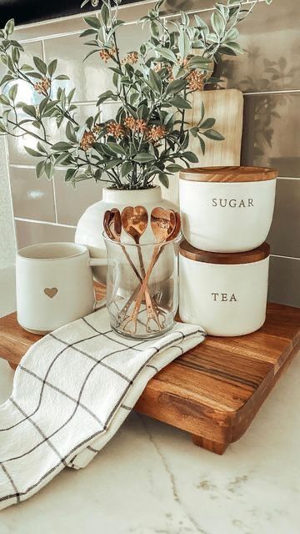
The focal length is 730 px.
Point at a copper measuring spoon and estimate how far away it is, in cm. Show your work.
Position in the image: (162, 234)
Edges: (127, 331), (169, 209)
Size in pixels = √((169 − 127)² + (331 − 209)²) = 129 px
Real size ≈ 14.3 cm
Distance = focal length × real size ÷ size in pixels = 730 × 14.3 ÷ 129 = 80.9 cm
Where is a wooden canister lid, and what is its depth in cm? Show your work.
Position in the image: (228, 173)
Edges: (179, 174), (277, 173)
Size in pixels = √((277 − 179)² + (174 − 173)²) = 98 px
Real size ≈ 10.6 cm
Distance = focal length × real size ÷ size in pixels = 730 × 10.6 ÷ 98 = 79.0 cm
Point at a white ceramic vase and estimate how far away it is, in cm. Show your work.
Position in the image: (120, 202)
Edges: (86, 244), (158, 186)
Size in pixels = √((158 − 86)² + (244 − 186)²) = 92 px
Real size ≈ 11.4 cm
Distance = focal length × real size ÷ size in pixels = 730 × 11.4 ÷ 92 = 90.5 cm
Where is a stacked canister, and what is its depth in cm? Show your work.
Position in the image: (226, 247)
Edges: (222, 334), (229, 167)
Size in pixels = √((229 − 222)² + (334 − 167)²) = 167 px
Real size ≈ 18.4 cm
Distance = focal length × real size ÷ size in pixels = 730 × 18.4 ÷ 167 = 80.4 cm
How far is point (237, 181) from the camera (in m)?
0.78
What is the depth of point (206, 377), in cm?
73.9
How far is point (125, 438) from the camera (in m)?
0.73
